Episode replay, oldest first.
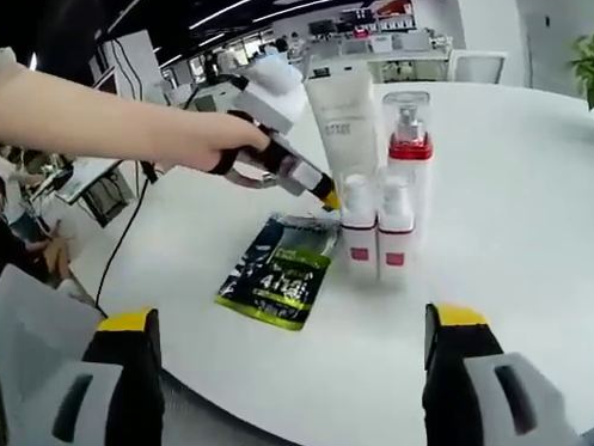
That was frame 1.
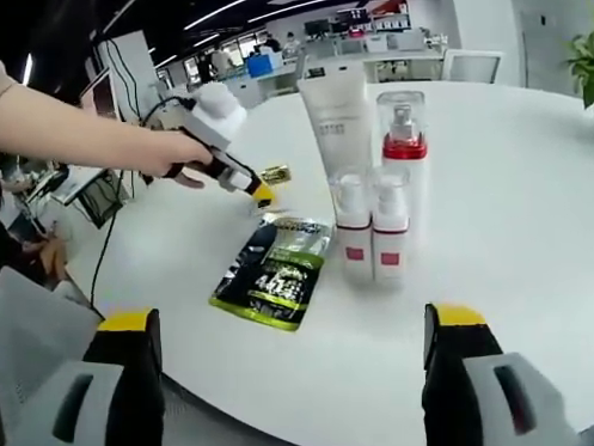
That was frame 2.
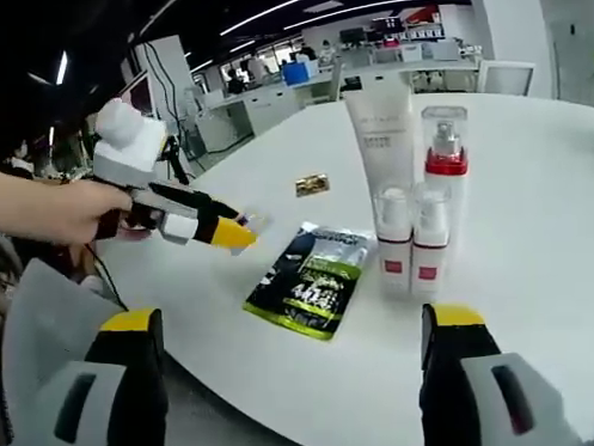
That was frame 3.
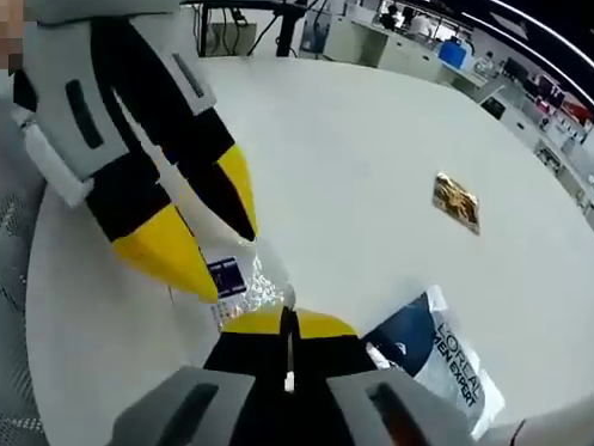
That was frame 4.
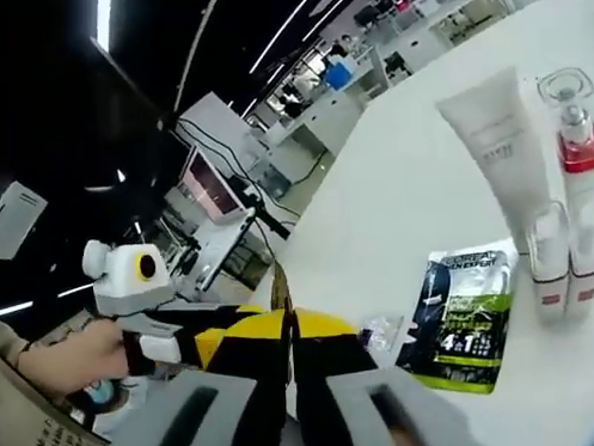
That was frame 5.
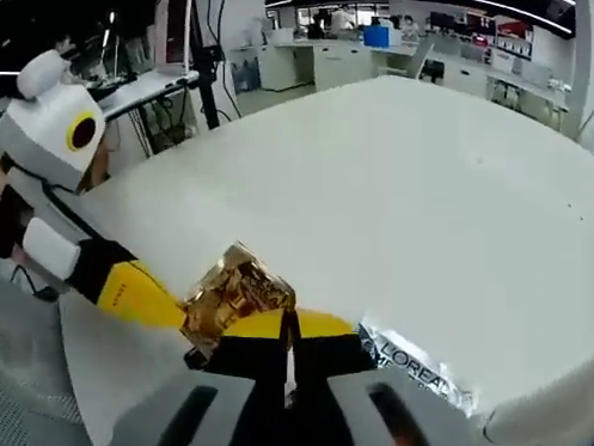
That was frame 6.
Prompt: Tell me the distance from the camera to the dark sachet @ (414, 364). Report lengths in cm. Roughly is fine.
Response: Roughly 15 centimeters

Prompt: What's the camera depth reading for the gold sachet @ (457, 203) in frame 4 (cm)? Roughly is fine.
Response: Roughly 23 centimeters

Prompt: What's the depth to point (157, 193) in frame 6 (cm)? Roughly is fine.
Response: Roughly 34 centimeters

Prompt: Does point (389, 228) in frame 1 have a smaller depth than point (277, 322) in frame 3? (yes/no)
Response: Yes

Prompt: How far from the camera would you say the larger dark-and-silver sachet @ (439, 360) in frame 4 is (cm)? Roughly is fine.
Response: Roughly 12 centimeters

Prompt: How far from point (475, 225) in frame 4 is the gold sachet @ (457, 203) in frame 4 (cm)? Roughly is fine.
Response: Roughly 3 centimeters

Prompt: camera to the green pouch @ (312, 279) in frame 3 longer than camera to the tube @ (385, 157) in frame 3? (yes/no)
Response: Yes

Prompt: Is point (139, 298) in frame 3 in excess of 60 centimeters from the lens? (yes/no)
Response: No

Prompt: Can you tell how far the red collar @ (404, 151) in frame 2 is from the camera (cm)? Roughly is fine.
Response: Roughly 18 centimeters

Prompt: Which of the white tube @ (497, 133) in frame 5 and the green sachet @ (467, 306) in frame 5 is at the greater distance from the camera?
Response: The green sachet

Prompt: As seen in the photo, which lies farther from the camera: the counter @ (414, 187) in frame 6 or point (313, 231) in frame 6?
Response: The counter @ (414, 187) in frame 6

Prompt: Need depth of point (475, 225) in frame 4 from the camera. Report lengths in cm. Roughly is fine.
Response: Roughly 21 centimeters

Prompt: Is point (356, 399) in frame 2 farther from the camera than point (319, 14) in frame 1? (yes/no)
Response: No

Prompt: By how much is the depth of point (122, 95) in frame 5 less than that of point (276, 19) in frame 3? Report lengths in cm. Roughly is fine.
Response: 362 centimeters

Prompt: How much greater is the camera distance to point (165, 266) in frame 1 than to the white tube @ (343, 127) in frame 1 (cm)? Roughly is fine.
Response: Roughly 14 centimeters

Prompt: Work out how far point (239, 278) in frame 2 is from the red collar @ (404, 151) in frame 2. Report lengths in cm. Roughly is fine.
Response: Roughly 23 centimeters

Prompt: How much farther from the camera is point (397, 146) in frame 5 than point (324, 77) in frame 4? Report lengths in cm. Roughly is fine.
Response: 19 centimeters

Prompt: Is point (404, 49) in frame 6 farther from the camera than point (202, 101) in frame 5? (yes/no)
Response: No

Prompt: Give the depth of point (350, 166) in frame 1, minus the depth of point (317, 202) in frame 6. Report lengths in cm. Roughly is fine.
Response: -7 centimeters

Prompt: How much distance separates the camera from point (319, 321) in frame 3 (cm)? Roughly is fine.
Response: Roughly 24 centimeters

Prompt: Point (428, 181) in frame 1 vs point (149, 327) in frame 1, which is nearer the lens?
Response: Point (149, 327) in frame 1

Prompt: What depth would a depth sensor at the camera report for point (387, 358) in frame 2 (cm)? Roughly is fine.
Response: Roughly 18 centimeters

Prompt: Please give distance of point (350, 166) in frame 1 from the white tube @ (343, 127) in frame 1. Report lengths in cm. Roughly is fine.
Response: Roughly 4 centimeters

